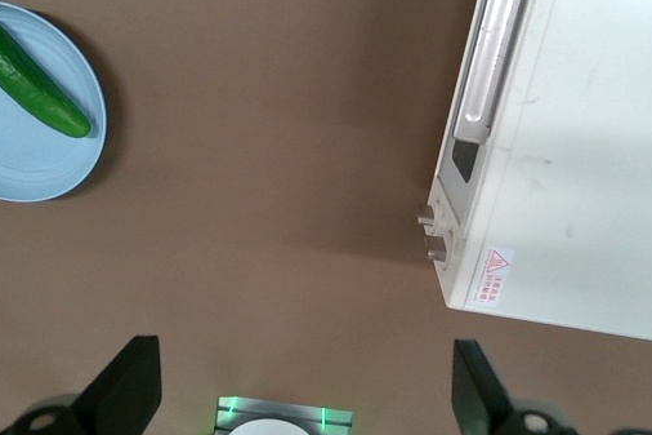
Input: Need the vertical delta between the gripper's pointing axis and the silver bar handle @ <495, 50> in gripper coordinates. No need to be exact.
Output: Up 4 inches
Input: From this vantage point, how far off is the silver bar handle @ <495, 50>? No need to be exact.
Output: 14 inches
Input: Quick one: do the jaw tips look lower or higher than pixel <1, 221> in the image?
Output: Lower
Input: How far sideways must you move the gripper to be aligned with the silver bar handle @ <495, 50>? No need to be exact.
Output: Right 5 inches
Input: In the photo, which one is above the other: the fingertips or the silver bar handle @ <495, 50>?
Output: The silver bar handle @ <495, 50>
